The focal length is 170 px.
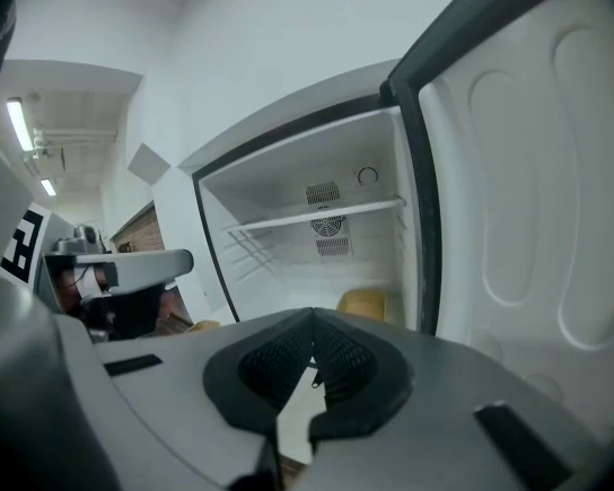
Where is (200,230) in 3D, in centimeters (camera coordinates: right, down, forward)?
(-61.4, -7.4, 89.8)

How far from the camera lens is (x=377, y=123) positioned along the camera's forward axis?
0.547 ft

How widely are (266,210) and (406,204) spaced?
39.1 centimetres

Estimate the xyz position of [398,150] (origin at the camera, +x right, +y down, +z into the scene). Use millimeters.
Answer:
(111, -114, 170)

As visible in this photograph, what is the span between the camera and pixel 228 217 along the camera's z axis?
14.65 inches

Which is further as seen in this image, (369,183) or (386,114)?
(369,183)

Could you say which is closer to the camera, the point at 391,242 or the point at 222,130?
the point at 391,242

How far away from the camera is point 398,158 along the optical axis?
0.585ft

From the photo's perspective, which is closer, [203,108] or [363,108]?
[363,108]

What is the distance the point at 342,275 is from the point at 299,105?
0.587 meters

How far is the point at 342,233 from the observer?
17.16 inches

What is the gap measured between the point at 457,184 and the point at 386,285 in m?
0.396

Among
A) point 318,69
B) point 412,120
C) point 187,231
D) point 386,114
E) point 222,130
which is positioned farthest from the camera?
point 187,231

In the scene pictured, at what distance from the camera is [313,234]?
1.553 feet

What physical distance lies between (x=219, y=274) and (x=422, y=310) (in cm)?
38.2

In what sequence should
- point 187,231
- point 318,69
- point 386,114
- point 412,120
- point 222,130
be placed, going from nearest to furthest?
point 412,120, point 386,114, point 318,69, point 222,130, point 187,231

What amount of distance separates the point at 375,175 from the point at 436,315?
320 millimetres

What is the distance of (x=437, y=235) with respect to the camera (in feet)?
0.385

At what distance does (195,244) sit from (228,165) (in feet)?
2.618

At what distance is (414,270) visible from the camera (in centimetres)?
19.5

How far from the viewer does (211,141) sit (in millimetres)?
602

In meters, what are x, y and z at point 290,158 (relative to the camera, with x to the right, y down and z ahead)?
(-0.031, -0.157, 0.284)

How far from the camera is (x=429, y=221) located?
0.122 meters
